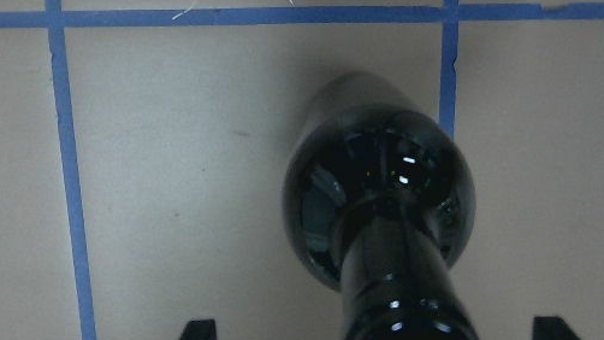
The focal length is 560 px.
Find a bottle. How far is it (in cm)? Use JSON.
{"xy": [379, 192], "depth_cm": 18.1}
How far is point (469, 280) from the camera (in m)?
0.38
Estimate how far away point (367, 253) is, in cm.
14.8
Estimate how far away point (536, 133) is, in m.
0.35
